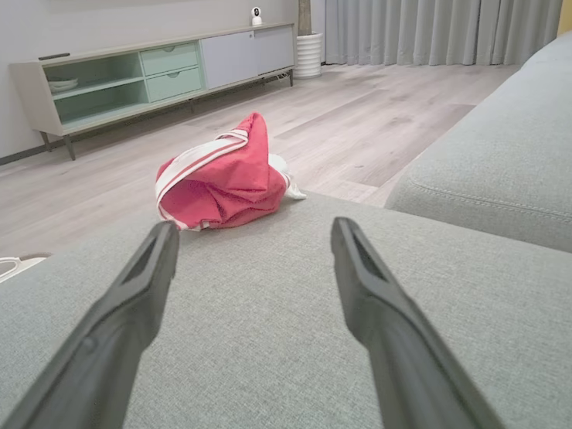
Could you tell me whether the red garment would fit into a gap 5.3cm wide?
No
